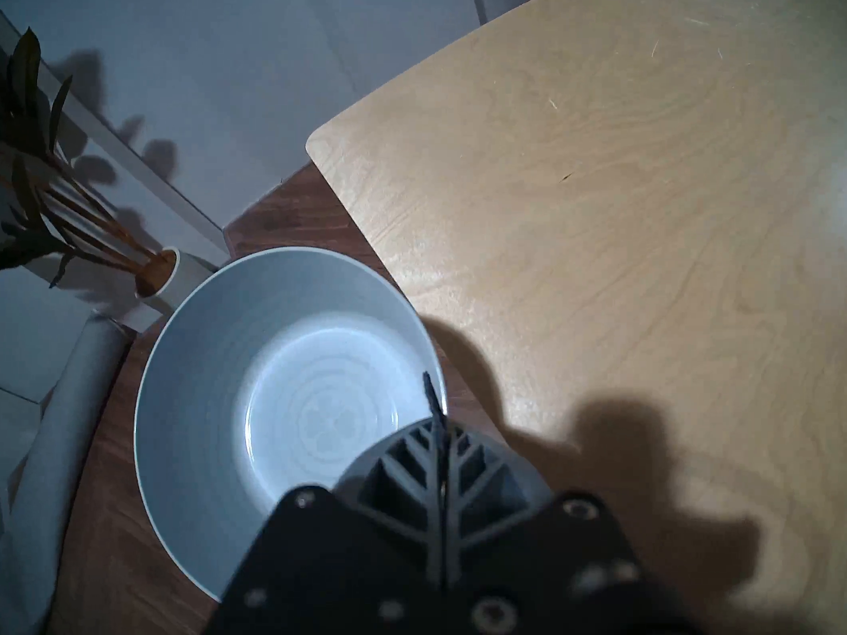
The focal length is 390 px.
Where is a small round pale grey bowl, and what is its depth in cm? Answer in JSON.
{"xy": [292, 361], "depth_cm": 16.9}
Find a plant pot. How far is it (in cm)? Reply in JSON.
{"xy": [164, 284], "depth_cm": 116.2}
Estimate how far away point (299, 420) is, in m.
0.161
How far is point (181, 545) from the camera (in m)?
0.118
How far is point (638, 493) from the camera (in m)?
0.147
